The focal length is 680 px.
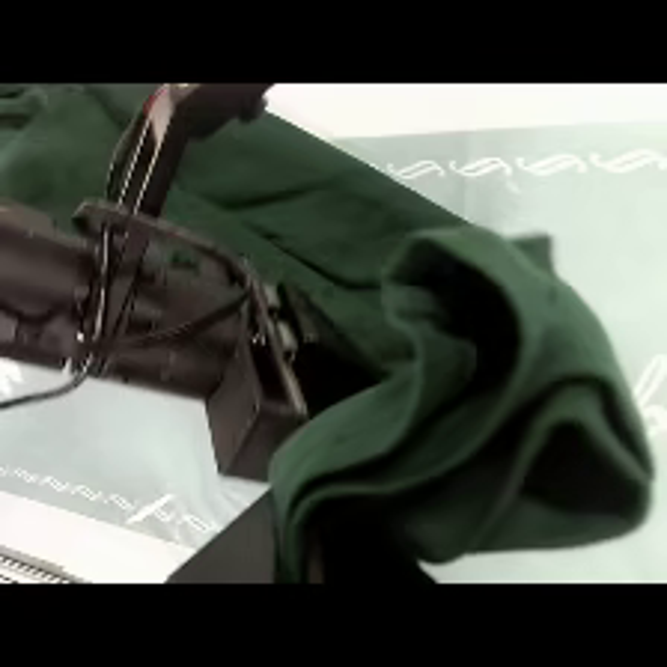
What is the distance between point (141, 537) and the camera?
1.657ft

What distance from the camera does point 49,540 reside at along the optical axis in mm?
558

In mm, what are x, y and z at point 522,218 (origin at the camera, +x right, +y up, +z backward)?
(120, 78, -351)

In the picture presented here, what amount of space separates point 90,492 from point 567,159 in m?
0.400

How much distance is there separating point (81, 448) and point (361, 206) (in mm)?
289

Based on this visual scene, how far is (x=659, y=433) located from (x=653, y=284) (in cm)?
7.2

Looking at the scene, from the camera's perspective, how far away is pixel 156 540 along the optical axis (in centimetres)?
49.8

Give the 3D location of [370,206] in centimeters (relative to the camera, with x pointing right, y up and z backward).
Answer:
(4.6, 9.3, -38.8)

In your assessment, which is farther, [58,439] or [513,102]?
[58,439]

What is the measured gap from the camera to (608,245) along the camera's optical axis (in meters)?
0.334

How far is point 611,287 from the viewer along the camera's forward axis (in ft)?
1.095

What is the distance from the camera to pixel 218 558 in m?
0.141

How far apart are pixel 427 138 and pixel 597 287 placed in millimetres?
121

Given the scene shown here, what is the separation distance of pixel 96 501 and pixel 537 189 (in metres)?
0.380

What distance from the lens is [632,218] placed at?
0.328 metres

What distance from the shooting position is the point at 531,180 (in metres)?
0.349

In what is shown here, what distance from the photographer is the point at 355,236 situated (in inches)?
15.40

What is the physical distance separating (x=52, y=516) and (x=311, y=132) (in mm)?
363

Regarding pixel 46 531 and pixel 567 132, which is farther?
pixel 46 531

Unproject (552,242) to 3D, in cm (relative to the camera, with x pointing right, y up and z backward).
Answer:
(13.3, 6.5, -34.5)

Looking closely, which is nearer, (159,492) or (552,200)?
(552,200)
